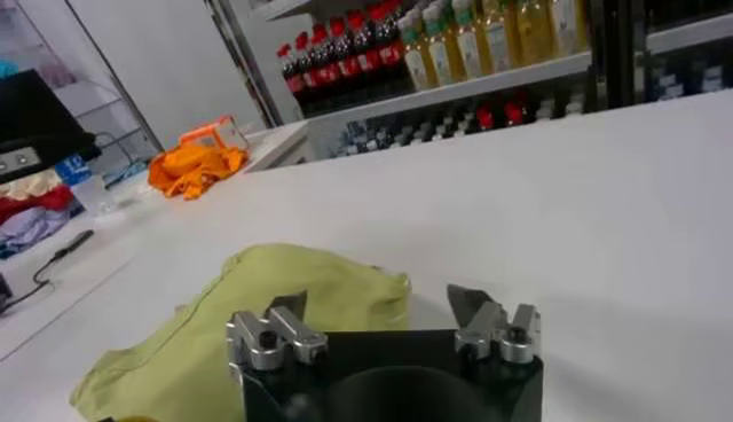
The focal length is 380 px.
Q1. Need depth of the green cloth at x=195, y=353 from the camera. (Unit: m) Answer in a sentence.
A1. Measured from the camera, the green cloth at x=195, y=353 is 0.30 metres away.

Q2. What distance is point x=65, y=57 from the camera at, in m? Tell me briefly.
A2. The camera sees point x=65, y=57 at a depth of 2.92 metres.

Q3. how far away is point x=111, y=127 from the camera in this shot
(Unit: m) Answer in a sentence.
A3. The distance from the camera to point x=111, y=127 comes out to 2.85 metres.

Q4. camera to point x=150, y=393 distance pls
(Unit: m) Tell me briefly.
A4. Point x=150, y=393 lies at roughly 0.28 metres from the camera.

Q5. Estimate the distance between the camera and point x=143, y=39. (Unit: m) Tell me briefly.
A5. The depth of point x=143, y=39 is 2.33 metres.

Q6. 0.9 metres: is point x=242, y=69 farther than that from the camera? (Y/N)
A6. Y

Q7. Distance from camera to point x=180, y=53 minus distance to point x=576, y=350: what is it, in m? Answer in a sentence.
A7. From the viewpoint, point x=180, y=53 is farther than point x=576, y=350 by approximately 2.01 metres.

